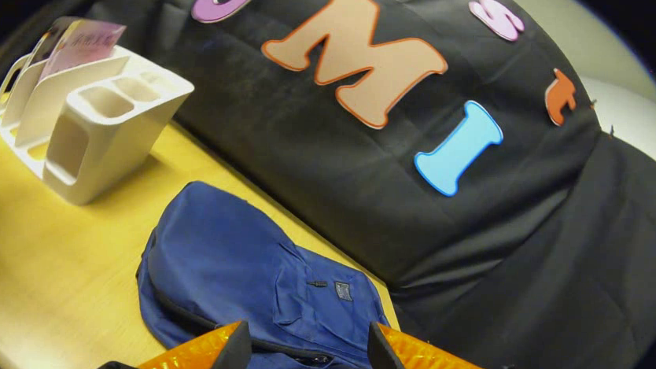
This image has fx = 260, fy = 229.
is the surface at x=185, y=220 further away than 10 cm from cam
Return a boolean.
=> True
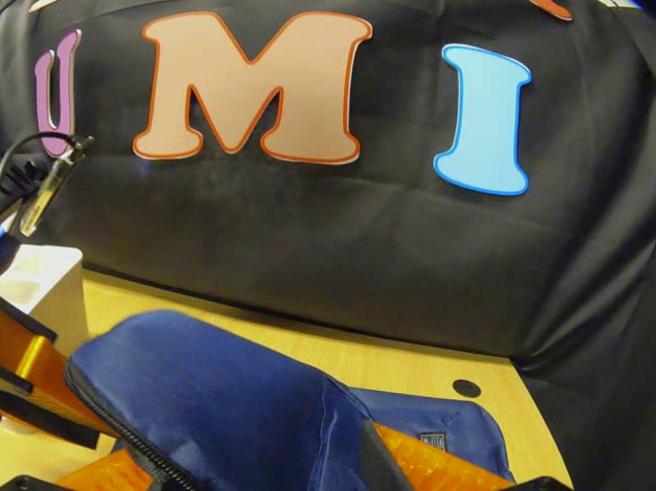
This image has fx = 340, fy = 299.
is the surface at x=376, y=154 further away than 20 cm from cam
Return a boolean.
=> True
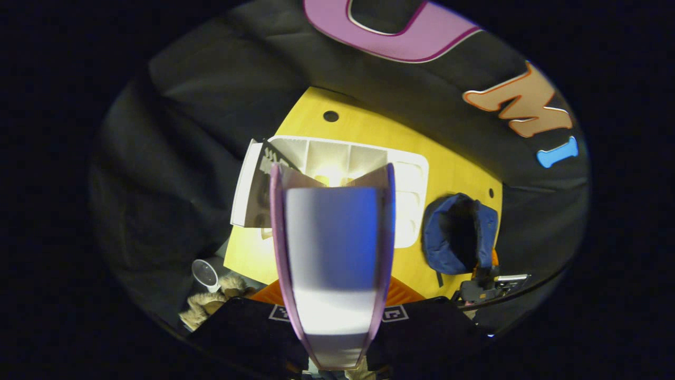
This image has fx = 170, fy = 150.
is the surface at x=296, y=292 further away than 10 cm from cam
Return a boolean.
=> False
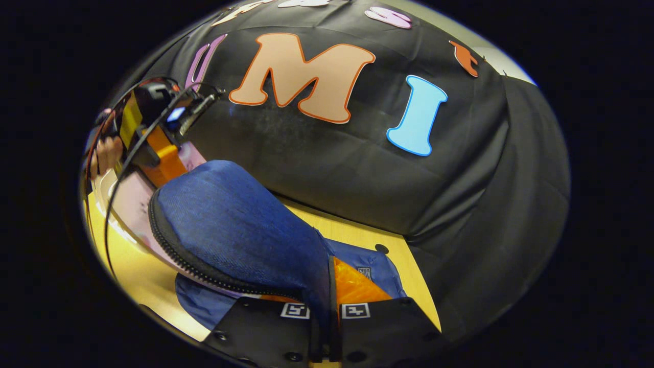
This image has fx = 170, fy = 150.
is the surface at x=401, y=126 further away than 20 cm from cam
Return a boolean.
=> True
